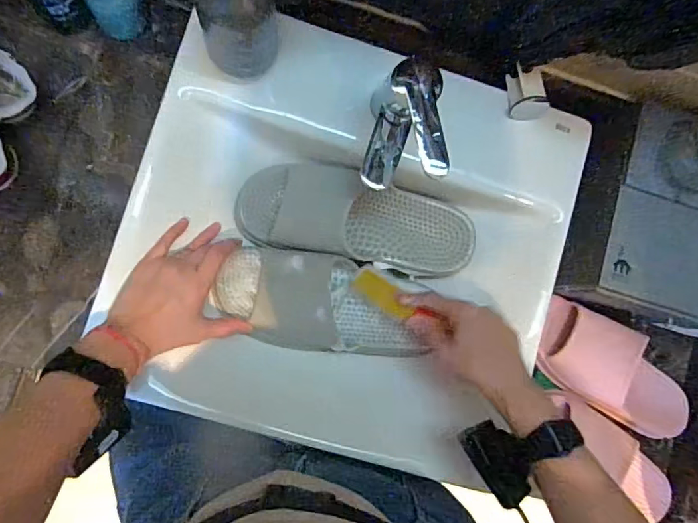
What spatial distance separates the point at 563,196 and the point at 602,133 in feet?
0.35

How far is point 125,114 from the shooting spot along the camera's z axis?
0.60 meters

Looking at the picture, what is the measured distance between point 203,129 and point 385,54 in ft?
0.69

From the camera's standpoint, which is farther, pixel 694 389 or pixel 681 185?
pixel 694 389

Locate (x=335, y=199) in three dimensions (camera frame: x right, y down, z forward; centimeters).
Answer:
(-1.6, -6.7, 52.2)

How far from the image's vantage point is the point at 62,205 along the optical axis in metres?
0.57

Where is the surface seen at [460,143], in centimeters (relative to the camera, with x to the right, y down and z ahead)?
(12.5, -13.3, 55.6)

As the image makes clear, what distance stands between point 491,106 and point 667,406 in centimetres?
46.7

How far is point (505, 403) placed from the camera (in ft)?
1.36

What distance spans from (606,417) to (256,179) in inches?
20.24

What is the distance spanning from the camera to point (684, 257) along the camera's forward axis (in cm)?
56.3

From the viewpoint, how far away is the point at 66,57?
58.1 cm

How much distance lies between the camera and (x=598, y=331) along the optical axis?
623 millimetres

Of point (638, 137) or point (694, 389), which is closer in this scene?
point (638, 137)

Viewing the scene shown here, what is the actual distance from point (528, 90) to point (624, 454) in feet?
1.43

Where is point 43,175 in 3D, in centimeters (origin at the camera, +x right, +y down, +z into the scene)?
(-37.4, -10.5, 57.3)

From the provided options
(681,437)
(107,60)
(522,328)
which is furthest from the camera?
(681,437)

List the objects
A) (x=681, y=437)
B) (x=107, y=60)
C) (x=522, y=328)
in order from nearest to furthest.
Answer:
(x=522, y=328) → (x=107, y=60) → (x=681, y=437)

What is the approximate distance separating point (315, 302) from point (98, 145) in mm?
355

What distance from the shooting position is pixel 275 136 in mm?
529

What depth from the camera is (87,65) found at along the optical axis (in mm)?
588

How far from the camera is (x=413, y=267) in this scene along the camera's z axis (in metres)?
0.56
